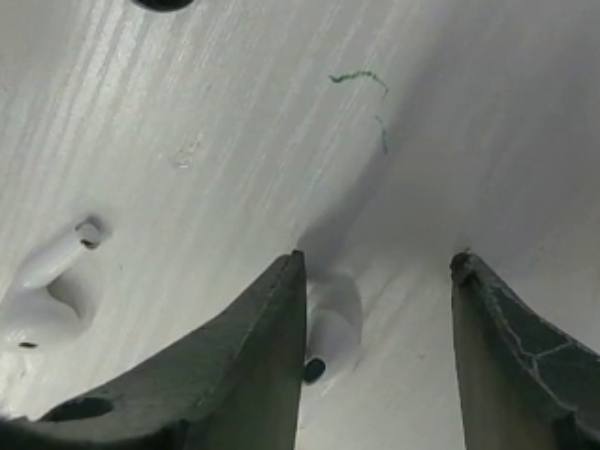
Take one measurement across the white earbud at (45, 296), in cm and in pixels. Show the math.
Physical size ≈ 2.3 cm
Opposite edges: (35, 349), (57, 238)
Apparent size = √((57 − 35)² + (349 − 238)²) = 113 px
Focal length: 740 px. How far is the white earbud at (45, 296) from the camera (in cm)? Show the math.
Distance from the camera = focal length × physical size / apparent size = 740 × 2.3 / 113 = 15.1 cm
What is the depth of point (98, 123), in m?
0.143
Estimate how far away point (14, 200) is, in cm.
15.1
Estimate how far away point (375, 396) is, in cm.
16.6
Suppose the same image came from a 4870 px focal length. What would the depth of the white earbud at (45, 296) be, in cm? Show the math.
Distance from the camera = focal length × physical size / apparent size = 4870 × 2.3 / 113 = 99.1 cm
